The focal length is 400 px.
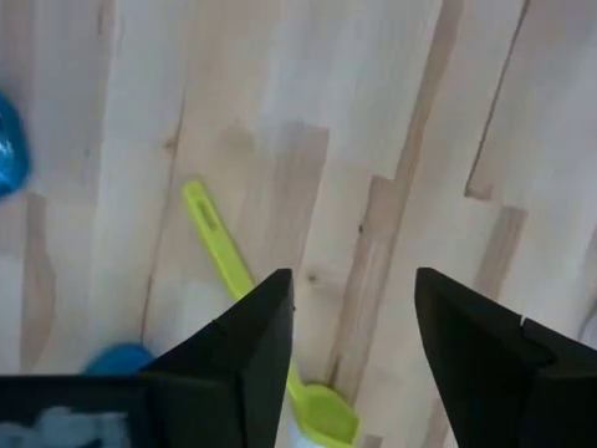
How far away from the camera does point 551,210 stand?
23.8 centimetres

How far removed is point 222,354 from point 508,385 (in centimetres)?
4.5

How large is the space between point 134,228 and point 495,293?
235mm

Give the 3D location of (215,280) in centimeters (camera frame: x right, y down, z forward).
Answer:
(-5.3, 3.7, 26.7)

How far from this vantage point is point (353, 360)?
0.273 metres

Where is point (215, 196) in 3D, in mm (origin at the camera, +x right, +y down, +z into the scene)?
(-50, -17, 253)

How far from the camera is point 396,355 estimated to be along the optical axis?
27.0cm

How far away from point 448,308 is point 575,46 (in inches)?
8.52

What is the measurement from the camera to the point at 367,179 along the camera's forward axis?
24.2 cm

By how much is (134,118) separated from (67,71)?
4.5cm

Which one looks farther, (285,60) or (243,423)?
(285,60)

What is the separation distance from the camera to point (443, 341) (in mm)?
85

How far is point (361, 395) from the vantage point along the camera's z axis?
279mm

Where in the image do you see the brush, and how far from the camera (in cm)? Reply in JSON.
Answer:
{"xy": [233, 281], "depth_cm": 25.2}

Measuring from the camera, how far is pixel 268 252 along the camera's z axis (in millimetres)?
259

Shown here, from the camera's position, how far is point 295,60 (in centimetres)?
22.9

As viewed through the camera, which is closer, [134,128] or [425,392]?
[134,128]

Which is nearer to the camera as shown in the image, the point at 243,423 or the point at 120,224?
the point at 243,423
